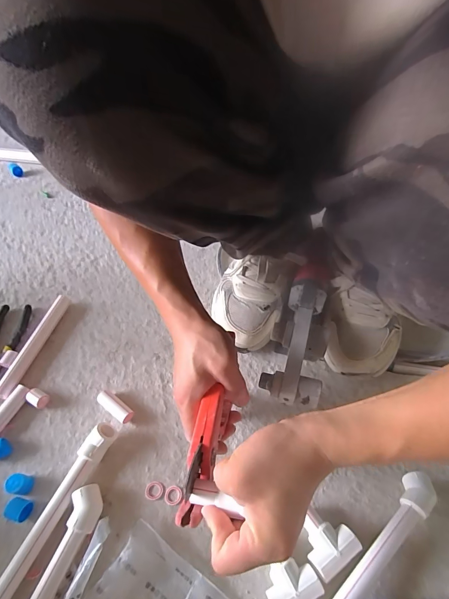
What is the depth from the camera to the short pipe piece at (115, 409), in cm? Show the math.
Edge pixels: (99, 393), (130, 420)
Real size across the line of sight ≈ 5.7 cm
Size in pixels = √((130 − 99)² + (420 − 393)²) = 41 px
Focal length ≈ 320 px
Distance = focal length × real size / size in pixels = 320 × 5.7 / 41 = 44.5 cm
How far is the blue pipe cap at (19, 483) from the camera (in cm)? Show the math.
Edge pixels: (4, 484), (34, 484)
Real size across the line of sight ≈ 3.6 cm
Size in pixels = 34 − 4 = 30 px
Distance = focal length × real size / size in pixels = 320 × 3.6 / 30 = 38.4 cm
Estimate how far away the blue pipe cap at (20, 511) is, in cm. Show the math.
Edge pixels: (5, 505), (31, 514)
Real size across the line of sight ≈ 3.1 cm
Size in pixels = √((31 − 5)² + (514 − 505)²) = 28 px
Distance = focal length × real size / size in pixels = 320 × 3.1 / 28 = 35.4 cm
